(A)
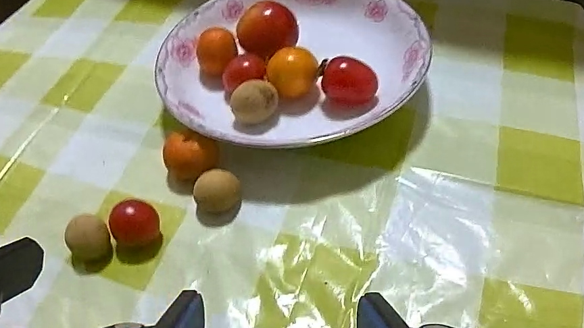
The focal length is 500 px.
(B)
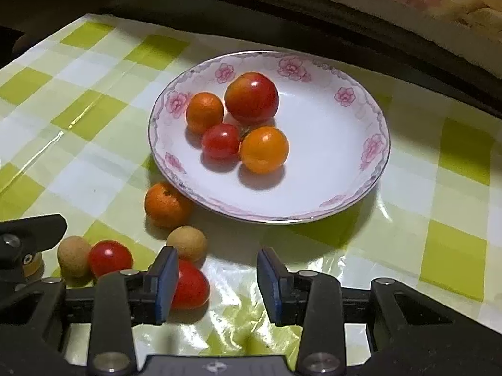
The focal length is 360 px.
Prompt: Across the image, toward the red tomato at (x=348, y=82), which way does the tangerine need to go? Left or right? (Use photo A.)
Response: Right.

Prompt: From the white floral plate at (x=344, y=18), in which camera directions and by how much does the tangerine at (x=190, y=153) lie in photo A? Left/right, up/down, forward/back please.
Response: Left: 3.9 inches / down: 4.3 inches / back: 3.1 inches.

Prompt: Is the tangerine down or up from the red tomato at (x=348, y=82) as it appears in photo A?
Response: Down.

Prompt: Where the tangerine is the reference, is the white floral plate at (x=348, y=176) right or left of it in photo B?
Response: Right.

